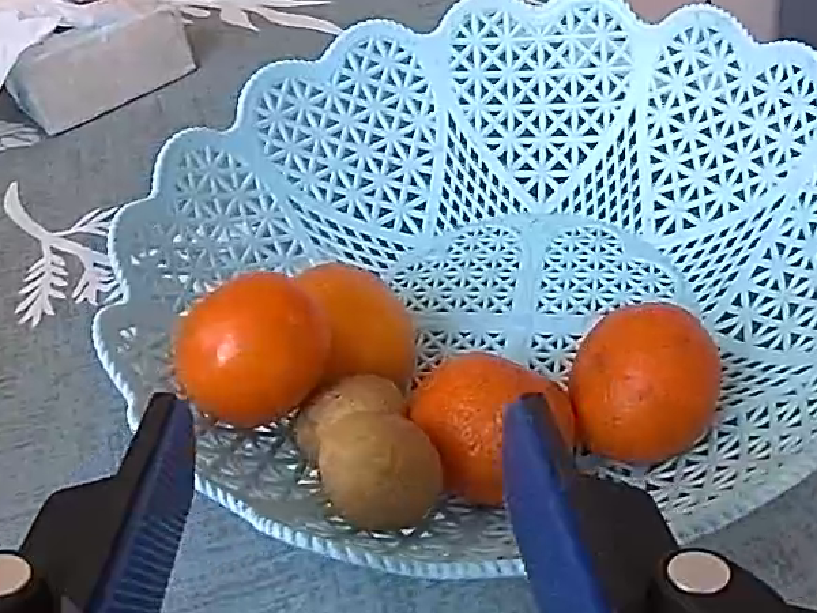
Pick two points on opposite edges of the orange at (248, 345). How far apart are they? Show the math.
Real span ≈ 3.3 cm
Opposite edges: (201, 298), (302, 399)
Span in the image = √((302 - 201)² + (399 - 298)²) = 143 px
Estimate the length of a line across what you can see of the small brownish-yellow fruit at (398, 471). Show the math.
Real span ≈ 2.5 cm
Opposite edges: (320, 471), (441, 471)
Span in the image = 441 - 320 = 121 px
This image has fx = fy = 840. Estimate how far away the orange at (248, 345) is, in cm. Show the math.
Distance from the camera = focal length × real span / span in the image = 840 × 3.3 / 143 = 19.4 cm
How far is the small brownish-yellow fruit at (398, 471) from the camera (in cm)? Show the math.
Distance from the camera = focal length × real span / span in the image = 840 × 2.5 / 121 = 17.4 cm
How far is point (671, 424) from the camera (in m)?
0.17
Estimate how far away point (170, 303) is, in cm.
22.5
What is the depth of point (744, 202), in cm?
23.3
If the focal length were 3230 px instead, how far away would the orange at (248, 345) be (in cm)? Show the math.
Distance from the camera = focal length × real span / span in the image = 3230 × 3.3 / 143 = 74.5 cm
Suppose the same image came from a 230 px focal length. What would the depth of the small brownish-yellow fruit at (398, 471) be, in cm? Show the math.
Distance from the camera = focal length × real span / span in the image = 230 × 2.5 / 121 = 4.8 cm
